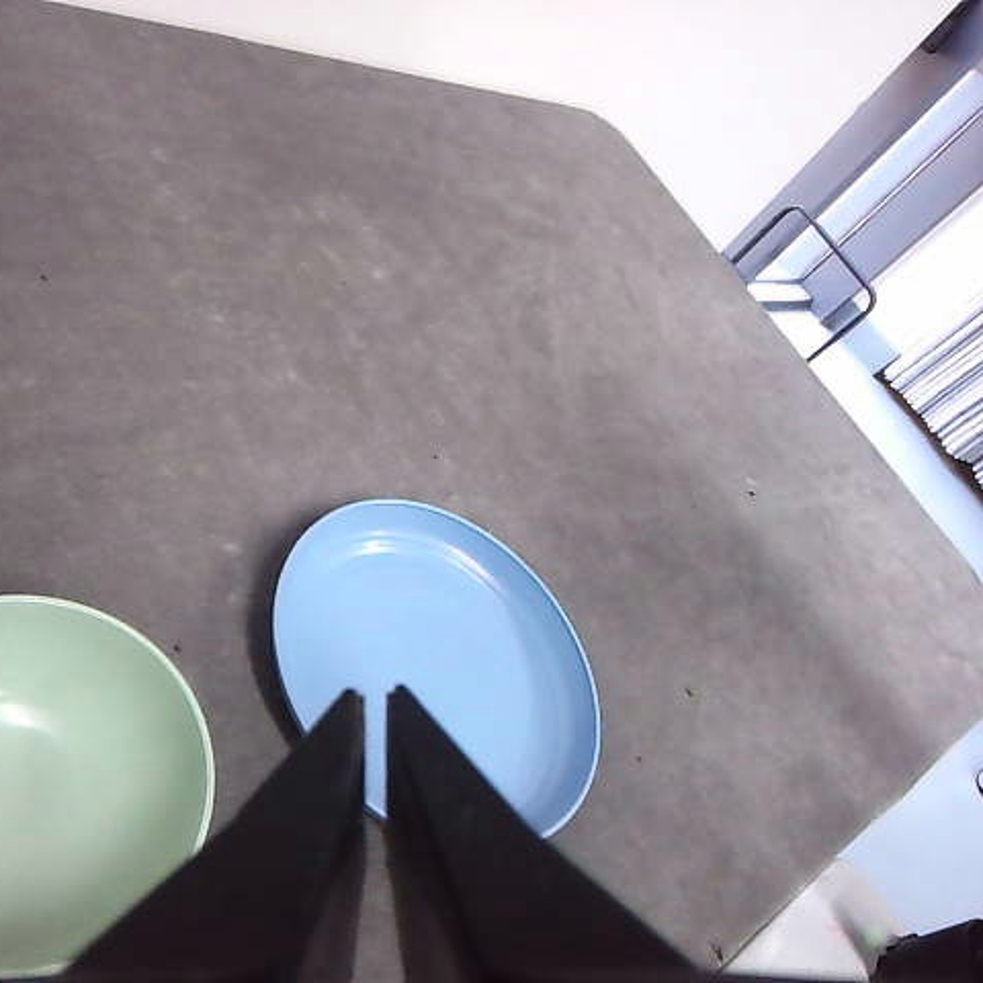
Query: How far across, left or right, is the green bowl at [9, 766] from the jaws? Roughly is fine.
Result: Maybe 0.15 m to the left.
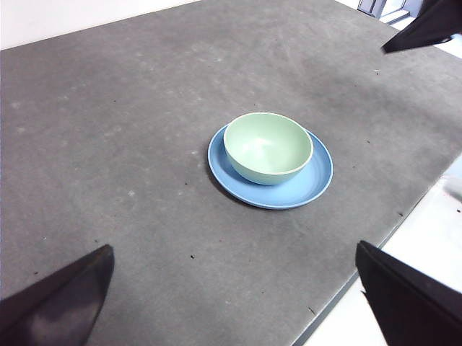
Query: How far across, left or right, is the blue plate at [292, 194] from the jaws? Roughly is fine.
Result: Maybe 0.08 m to the right.
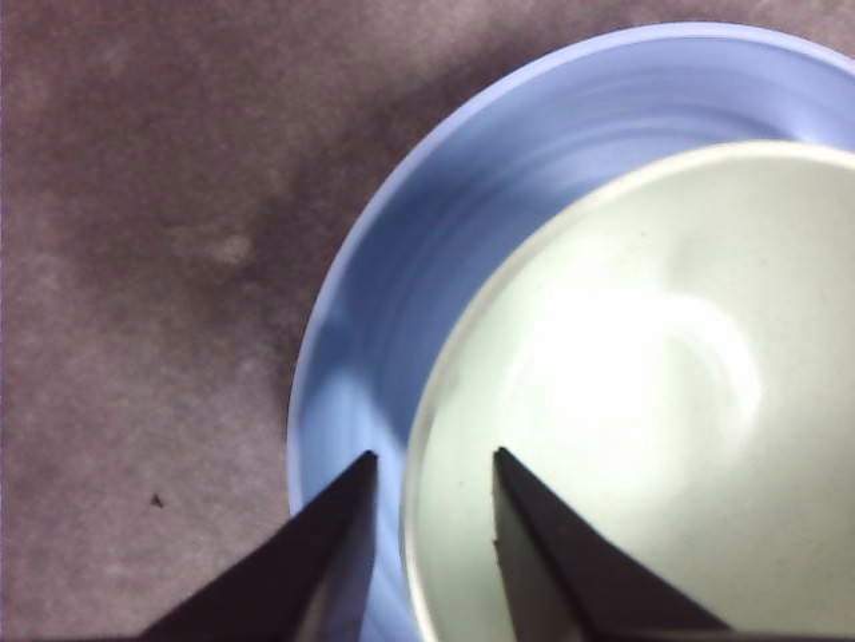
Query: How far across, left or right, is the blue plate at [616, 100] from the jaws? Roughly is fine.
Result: Maybe 0.04 m to the right.
